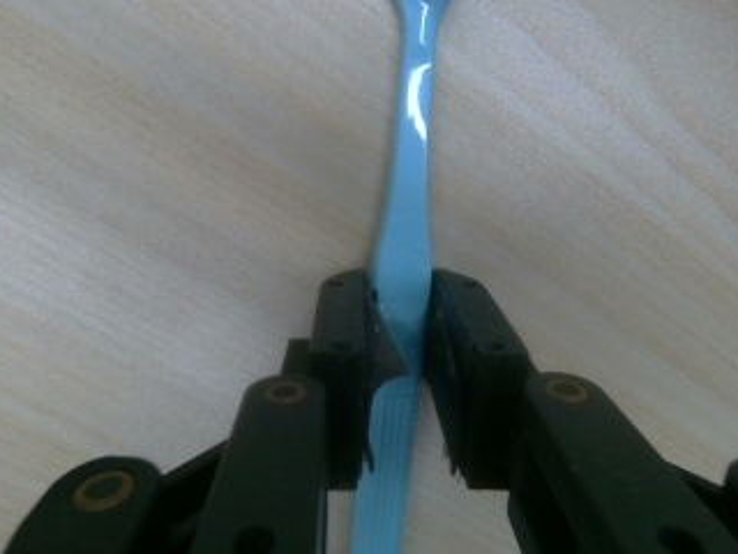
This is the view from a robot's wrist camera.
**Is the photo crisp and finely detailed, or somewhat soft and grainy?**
Somewhat soft and grainy

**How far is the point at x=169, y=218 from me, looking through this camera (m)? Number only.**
0.107

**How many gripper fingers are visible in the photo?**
Two fingers

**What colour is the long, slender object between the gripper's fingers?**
The long, slender object is light blue.

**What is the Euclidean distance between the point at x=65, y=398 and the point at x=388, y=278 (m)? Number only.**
0.088

